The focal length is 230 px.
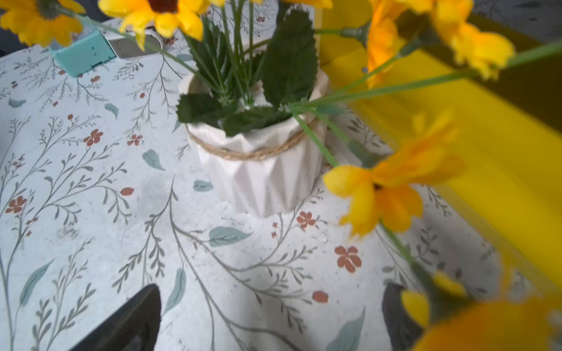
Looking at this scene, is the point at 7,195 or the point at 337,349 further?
the point at 7,195

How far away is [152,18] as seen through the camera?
83 mm

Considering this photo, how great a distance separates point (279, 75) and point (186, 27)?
4.1cm

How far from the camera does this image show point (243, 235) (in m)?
0.169

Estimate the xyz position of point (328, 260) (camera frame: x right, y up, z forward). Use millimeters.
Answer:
(31, -52, 156)

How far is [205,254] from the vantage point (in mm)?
164

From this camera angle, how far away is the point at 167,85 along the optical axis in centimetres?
26.5

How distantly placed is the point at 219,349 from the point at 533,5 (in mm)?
477

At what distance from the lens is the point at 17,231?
0.603 feet

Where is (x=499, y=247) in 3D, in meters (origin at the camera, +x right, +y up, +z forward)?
(0.142, -0.043, 0.153)

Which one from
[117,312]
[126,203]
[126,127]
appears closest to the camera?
[117,312]

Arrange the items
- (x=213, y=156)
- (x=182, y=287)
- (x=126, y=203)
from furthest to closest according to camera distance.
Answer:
(x=126, y=203), (x=182, y=287), (x=213, y=156)

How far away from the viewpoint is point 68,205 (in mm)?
193

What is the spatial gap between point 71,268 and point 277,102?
18.7cm

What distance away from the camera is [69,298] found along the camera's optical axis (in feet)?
0.512

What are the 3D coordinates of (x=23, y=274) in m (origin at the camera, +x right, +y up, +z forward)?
(-0.188, -0.068, 0.166)

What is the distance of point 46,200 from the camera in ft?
0.646

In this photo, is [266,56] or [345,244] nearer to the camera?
[266,56]

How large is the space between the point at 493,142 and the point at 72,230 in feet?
1.121

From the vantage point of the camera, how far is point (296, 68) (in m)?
0.103

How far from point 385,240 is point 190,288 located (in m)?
0.135

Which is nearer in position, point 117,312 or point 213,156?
point 117,312
